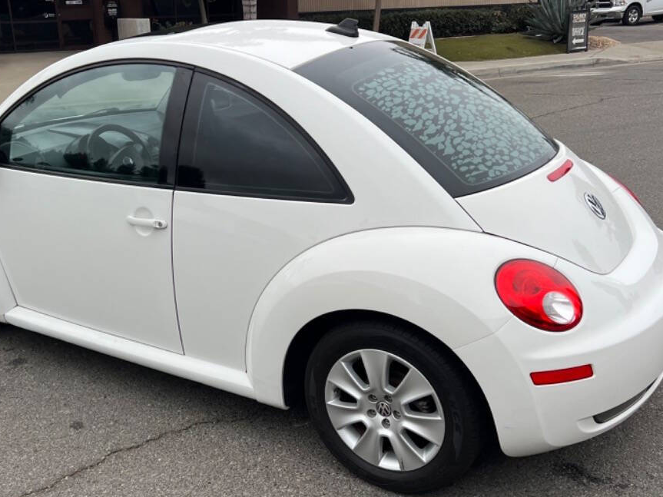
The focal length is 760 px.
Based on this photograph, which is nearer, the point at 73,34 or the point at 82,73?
the point at 82,73

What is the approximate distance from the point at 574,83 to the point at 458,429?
516 inches

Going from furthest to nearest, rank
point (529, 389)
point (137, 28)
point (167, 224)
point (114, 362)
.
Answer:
point (137, 28), point (114, 362), point (167, 224), point (529, 389)

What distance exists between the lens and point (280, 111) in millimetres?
2914

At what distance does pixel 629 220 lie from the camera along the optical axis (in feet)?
10.8

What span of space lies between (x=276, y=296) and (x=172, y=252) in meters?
0.53

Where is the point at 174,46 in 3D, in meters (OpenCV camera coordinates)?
(-0.66, -0.84, 3.19)

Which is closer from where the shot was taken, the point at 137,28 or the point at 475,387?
the point at 475,387

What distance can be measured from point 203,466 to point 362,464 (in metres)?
0.65

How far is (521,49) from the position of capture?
19800 mm

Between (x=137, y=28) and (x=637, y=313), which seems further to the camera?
(x=137, y=28)

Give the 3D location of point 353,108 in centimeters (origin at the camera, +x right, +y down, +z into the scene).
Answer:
(8, -52, 287)

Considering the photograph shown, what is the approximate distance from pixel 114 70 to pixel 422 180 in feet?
5.04

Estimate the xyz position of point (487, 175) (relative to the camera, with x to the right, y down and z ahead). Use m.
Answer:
(0.57, -0.27, 2.90)

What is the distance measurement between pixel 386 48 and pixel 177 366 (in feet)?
5.55

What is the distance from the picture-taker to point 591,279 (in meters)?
2.67

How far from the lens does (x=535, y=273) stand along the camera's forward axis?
2.56 m

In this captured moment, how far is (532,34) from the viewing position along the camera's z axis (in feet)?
69.2

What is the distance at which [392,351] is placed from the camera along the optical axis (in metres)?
2.63

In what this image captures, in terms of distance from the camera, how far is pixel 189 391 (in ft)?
11.8

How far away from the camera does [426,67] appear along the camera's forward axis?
11.4 feet

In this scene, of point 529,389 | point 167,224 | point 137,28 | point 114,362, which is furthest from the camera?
point 137,28

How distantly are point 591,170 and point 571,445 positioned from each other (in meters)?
1.27
